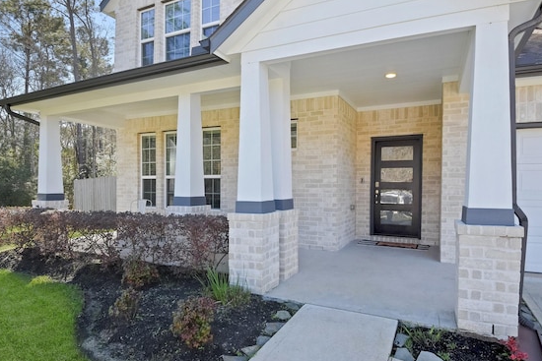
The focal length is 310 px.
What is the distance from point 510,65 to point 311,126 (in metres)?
3.81

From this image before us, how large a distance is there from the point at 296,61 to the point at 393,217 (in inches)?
177

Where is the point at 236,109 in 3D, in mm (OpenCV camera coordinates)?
(-820, -1702, 7565)

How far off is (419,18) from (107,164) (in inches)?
853

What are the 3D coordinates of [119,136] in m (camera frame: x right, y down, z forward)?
(-4.36, -1.28, 9.31)

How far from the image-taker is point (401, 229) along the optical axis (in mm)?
7138

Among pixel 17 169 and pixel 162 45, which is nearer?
pixel 162 45

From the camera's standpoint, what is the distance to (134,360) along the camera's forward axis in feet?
9.21

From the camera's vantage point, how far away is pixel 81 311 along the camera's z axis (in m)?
3.96

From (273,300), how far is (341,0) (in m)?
3.65

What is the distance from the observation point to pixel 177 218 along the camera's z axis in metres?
4.85

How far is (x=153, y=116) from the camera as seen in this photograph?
8.55 m

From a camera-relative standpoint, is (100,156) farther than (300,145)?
Yes

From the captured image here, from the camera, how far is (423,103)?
6682 millimetres

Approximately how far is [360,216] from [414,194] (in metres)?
1.34

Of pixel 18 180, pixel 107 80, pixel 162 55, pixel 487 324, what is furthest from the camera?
pixel 18 180

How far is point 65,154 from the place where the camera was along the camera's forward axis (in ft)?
63.2

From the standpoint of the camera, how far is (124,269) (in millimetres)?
4769

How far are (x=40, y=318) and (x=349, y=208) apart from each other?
5633 mm

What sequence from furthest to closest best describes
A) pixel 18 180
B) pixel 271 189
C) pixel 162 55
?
pixel 18 180
pixel 162 55
pixel 271 189

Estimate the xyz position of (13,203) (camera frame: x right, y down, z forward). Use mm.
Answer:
(-10535, 937, 13370)

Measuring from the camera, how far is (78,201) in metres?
12.3

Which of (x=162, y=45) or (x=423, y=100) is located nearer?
(x=423, y=100)
